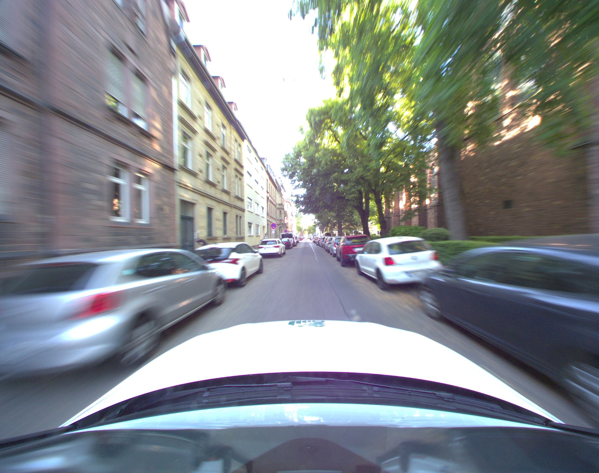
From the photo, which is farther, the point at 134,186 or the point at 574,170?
the point at 574,170

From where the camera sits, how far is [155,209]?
360 inches

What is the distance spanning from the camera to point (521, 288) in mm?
2338

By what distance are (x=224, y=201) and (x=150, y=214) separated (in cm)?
838

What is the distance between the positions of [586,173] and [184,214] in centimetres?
1937

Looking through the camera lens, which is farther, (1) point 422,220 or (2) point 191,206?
(1) point 422,220

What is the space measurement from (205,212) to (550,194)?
1974 cm

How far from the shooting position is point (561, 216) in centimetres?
1172

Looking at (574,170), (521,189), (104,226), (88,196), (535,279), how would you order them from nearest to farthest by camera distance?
(535,279) → (88,196) → (104,226) → (574,170) → (521,189)

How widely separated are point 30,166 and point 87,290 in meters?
5.26

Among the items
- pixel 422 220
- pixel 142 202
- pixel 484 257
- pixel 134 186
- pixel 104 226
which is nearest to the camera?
pixel 484 257

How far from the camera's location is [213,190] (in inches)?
609

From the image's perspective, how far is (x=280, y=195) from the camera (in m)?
54.4

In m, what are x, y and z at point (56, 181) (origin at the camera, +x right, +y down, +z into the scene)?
(-6.15, -1.32, 5.57)

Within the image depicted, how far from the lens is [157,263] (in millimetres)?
3419

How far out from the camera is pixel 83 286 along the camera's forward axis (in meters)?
2.52

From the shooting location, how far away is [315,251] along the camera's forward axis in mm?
21978

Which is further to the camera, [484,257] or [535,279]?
[484,257]

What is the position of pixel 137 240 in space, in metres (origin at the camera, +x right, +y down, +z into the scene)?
(-6.06, 0.18, 8.16)

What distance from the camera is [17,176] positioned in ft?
16.3

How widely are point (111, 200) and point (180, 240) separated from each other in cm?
443

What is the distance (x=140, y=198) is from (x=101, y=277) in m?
8.02

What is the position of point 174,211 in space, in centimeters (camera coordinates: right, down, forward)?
(-602, -110, 1043)
